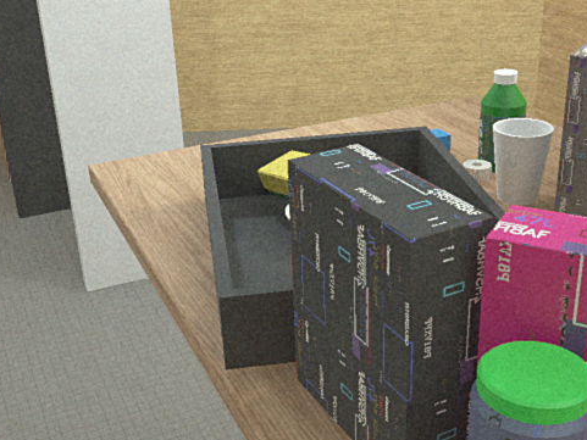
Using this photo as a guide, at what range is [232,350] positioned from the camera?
746 millimetres

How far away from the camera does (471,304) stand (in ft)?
1.832

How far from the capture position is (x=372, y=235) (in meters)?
0.554

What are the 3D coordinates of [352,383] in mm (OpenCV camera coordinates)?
(45, 124, 635)

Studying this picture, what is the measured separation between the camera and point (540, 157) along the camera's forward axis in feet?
3.361

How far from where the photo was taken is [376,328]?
579mm

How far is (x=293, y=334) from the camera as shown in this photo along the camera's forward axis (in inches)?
29.43

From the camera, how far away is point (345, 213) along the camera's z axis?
581mm

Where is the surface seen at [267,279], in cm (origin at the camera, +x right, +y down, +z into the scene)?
(-2.7, 6.4, 89.7)

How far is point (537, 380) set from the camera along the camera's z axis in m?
0.482
